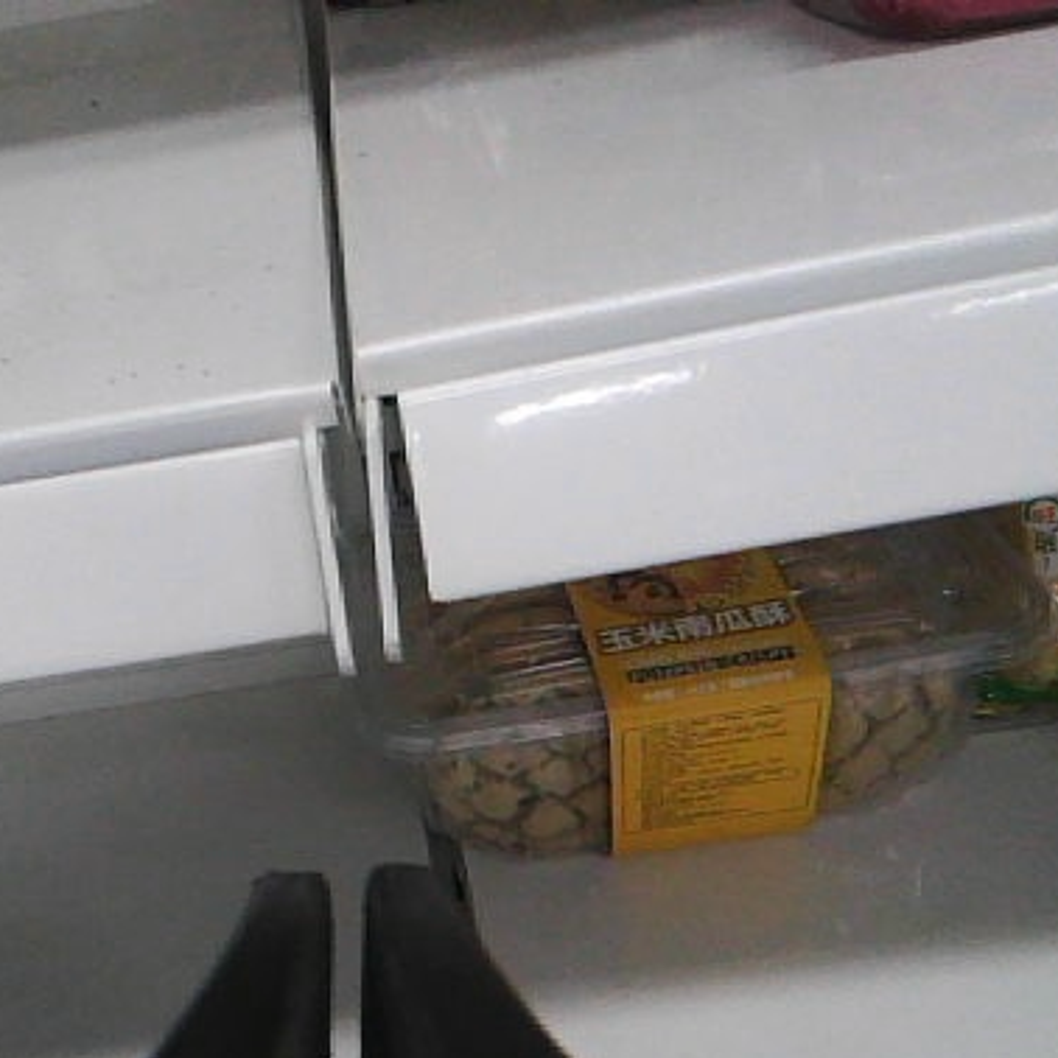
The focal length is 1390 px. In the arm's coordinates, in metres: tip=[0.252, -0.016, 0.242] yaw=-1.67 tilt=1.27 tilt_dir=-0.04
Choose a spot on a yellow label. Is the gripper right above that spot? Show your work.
Yellow label: at (709, 659)
Where the gripper would land: below the image
Error right in the image ≈ 0.089 m
Error up in the image ≈ 0.281 m
Image right, in the arm's axes = (cos(yaw), sin(yaw)) = (cos(-1.67), sin(-1.67)) = (-0.099, -0.995)
Image up, in the arm's axes = (-sin(yaw), cos(yaw)) = (0.995, -0.099)
Move = error right × image right + error up × image up = 0.089 × (-0.099, -0.995) + 0.281 × (0.995, -0.099) = (0.271, -0.116) m
Target = tip + move = (0.252, -0.016) + (0.271, -0.116) = (0.523, -0.132) m
Length of the move = √(0.271² + (-0.116)²) = 0.295 m
Lined up (within 0.02 m)? 0.295 ≥ 0.02, so no
